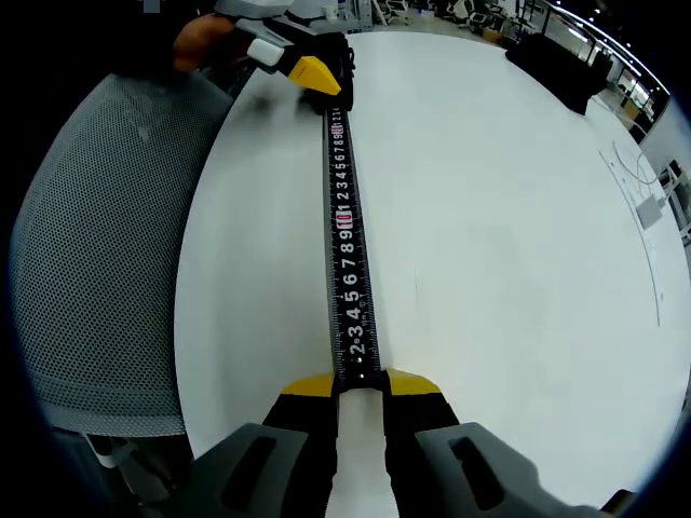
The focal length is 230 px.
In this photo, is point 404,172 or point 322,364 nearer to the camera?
point 322,364

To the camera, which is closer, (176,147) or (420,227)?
(420,227)

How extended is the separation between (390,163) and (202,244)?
0.17 metres

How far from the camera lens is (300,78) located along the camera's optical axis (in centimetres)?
14.9

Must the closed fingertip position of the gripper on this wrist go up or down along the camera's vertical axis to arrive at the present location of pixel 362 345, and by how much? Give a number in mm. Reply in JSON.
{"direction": "up", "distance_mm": 18}

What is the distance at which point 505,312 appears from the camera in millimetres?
126

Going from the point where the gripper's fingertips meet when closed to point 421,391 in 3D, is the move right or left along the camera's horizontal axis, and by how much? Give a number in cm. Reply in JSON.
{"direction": "right", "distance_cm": 2.3}

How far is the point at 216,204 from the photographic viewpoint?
17.8cm

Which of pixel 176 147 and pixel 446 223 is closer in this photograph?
pixel 446 223

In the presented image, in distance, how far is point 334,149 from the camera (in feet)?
0.55

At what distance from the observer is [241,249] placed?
0.16m

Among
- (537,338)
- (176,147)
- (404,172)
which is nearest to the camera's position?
(537,338)

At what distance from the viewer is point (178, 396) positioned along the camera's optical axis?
0.12 meters

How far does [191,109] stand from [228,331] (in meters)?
0.30

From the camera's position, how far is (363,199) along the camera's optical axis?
0.16 m

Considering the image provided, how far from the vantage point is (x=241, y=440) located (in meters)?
0.05

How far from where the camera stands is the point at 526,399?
0.10 meters

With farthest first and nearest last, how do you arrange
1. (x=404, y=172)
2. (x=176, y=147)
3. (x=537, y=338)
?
(x=176, y=147), (x=404, y=172), (x=537, y=338)

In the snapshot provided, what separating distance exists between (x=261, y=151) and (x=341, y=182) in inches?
4.21

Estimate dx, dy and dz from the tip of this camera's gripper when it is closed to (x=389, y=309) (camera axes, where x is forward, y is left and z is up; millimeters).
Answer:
(10, -16, 35)

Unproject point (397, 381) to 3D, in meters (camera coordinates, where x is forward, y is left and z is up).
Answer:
(0.090, -0.019, -0.051)

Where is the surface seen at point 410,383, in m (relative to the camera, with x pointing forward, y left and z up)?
(0.087, -0.024, -0.051)

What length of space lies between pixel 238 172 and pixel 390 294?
0.18 metres

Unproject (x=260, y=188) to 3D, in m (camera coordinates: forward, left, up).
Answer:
(0.177, 0.081, 0.065)

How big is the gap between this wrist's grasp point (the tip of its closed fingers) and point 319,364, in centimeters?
2.6

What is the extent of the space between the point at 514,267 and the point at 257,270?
0.18 m

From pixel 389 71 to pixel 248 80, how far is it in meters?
0.25
